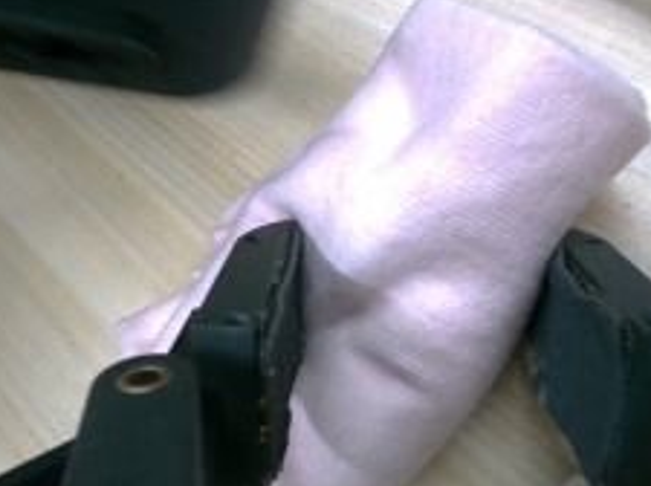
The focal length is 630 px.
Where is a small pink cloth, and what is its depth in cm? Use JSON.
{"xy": [490, 128], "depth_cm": 7.7}
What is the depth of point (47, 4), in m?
0.10
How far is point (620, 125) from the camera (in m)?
0.08
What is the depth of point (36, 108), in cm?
16.0
